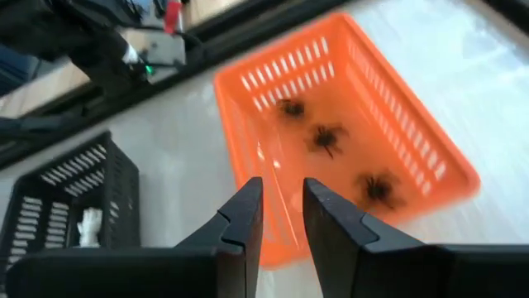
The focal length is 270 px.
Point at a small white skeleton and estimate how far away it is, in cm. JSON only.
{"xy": [88, 227], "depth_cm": 24.9}
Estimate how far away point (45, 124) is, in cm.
33.3
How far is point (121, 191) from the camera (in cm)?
22.5
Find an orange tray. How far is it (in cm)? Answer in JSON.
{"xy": [322, 69], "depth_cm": 22.9}
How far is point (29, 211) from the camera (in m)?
0.245
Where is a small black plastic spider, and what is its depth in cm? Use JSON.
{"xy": [291, 106], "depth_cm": 24.1}
